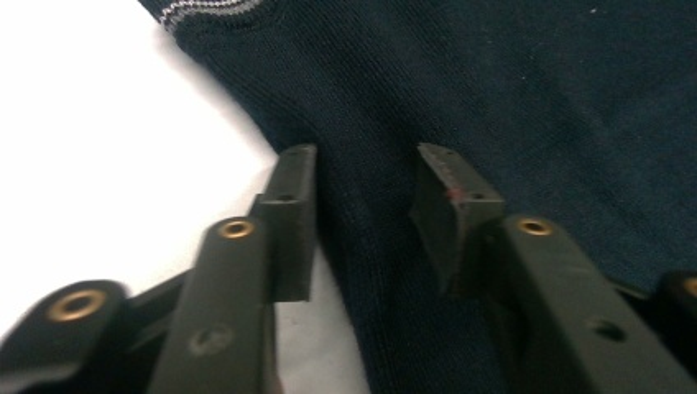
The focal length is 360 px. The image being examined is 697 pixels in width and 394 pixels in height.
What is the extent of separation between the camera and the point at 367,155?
0.109 metres

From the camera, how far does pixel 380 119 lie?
0.115m

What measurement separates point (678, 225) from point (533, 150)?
0.050 meters

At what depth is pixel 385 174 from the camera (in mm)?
108

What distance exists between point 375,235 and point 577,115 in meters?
0.086

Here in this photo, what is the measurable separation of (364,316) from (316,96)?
0.227ft

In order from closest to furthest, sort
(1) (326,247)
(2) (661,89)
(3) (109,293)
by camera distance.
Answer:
1. (3) (109,293)
2. (1) (326,247)
3. (2) (661,89)

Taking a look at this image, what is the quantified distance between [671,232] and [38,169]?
19.7 centimetres

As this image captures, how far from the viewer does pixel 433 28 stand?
0.440ft

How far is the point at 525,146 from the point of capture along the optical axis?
0.394ft

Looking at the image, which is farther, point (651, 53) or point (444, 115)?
point (651, 53)

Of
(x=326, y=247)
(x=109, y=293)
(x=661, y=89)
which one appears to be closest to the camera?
(x=109, y=293)

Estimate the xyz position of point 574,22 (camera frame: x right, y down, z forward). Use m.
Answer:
(0.097, -0.076, 0.152)

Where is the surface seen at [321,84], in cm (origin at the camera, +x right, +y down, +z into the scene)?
(-0.9, -3.7, 11.8)

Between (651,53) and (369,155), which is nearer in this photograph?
(369,155)

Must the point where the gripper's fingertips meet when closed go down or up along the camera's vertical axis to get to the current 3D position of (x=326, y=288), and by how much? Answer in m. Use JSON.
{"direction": "down", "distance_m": 0.030}

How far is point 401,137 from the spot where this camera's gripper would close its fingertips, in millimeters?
20

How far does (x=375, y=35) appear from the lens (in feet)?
0.404

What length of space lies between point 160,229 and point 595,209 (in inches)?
5.33

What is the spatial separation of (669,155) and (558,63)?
51mm

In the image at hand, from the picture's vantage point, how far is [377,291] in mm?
97

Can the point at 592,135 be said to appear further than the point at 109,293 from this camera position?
Yes

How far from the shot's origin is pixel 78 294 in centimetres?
6.1

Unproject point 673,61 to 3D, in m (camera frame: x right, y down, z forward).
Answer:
(0.134, -0.056, 0.146)

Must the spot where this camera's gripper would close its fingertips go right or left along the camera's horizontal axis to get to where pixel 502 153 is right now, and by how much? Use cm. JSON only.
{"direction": "right", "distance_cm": 4.6}

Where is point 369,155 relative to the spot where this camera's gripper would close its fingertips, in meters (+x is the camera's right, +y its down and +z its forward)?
(0.001, -0.008, 0.002)

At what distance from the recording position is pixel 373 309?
96 millimetres
